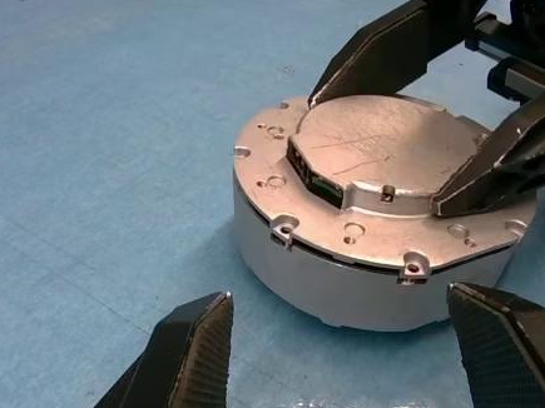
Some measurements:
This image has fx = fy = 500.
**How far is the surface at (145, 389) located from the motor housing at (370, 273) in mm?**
Straight-line distance, the surface at (145, 389) to the motor housing at (370, 273): 70 millimeters.

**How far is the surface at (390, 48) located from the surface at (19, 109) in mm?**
Straight-line distance, the surface at (390, 48) to the surface at (19, 109): 170 millimeters.

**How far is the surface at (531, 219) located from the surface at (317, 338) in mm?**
Straight-line distance, the surface at (531, 219) to the surface at (317, 338): 69 millimeters.

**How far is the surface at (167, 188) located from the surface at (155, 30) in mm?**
Straight-line distance, the surface at (167, 188) to the surface at (155, 30): 162 millimeters.

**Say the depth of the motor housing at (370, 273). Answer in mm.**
The camera sees the motor housing at (370, 273) at a depth of 124 millimeters.

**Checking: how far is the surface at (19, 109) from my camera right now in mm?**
The camera's distance to the surface at (19, 109) comes out to 236 millimeters.

